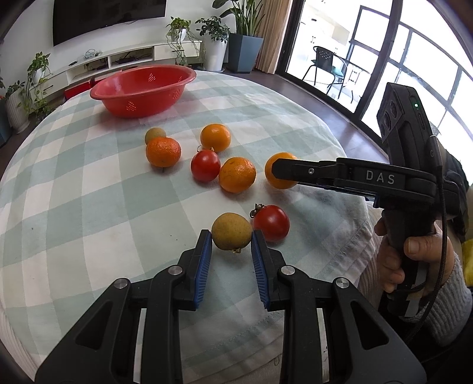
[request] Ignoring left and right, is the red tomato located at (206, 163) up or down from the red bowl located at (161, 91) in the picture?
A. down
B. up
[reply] A. down
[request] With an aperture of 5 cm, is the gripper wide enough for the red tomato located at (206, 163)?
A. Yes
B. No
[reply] A. Yes
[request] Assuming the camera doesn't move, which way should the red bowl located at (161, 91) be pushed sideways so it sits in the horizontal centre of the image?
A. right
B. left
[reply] A. right
